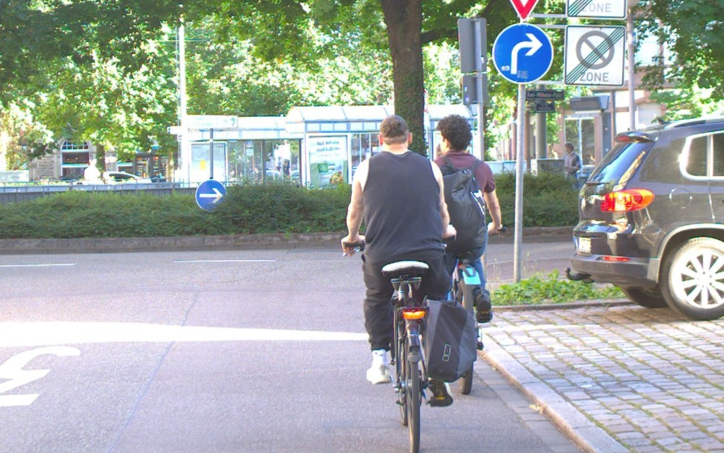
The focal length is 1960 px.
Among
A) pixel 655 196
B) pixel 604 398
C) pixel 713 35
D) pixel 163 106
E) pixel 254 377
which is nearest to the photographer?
pixel 604 398

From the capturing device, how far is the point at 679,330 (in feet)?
51.8

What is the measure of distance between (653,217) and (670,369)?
3211mm

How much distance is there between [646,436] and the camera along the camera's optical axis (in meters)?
10.5

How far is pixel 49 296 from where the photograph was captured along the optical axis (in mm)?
22209

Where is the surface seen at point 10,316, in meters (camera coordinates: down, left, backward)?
(0.90, 3.52, -19.58)

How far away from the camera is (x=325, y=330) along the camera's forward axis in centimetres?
1741

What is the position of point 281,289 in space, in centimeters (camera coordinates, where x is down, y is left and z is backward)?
(72, 93, -2258)

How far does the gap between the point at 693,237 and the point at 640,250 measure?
46 centimetres

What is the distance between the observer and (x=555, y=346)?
1516cm

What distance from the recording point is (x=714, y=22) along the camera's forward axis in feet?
129

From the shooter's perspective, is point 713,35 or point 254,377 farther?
point 713,35

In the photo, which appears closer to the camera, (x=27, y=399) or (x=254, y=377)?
(x=27, y=399)

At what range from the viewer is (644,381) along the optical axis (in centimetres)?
1295

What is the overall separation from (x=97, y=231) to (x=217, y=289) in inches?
559

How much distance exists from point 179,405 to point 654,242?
555 cm

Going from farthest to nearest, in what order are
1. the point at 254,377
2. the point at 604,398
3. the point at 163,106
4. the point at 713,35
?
the point at 163,106
the point at 713,35
the point at 254,377
the point at 604,398

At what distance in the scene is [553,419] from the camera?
454 inches

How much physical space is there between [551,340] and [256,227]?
2061cm

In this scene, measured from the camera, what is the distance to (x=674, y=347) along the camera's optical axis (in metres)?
14.6

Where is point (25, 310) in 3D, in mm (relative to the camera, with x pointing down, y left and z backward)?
(873, 3516, -20442)

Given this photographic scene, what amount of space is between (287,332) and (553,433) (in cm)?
620

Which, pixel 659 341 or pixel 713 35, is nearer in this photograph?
pixel 659 341
